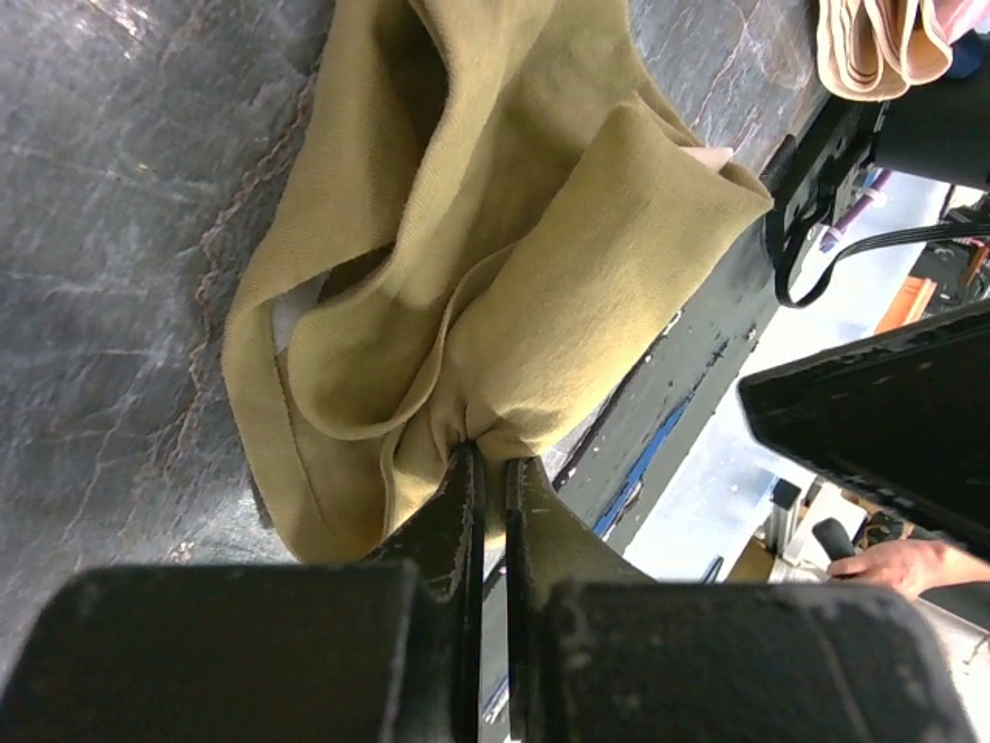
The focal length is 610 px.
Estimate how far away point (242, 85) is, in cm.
8.4
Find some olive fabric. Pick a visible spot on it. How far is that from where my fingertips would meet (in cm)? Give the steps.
Where the fingertips would meet: pixel (496, 450), depth ≈ 14.9 cm
Olive fabric: pixel (497, 223), depth ≈ 13.2 cm
Ahead = object depth - fingertip depth = 13.2 - 14.9 = -1.7 cm
Right of the fingertips ≈ 0.0 cm
Down from the fingertips ≈ -5.1 cm
Total distance = sqrt(ahead^2 + right^2 + down^2) = sqrt((-1.7)^2 + 0.0^2 + (-5.1)^2) = 5.4 cm
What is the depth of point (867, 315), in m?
0.649
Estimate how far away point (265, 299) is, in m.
0.095
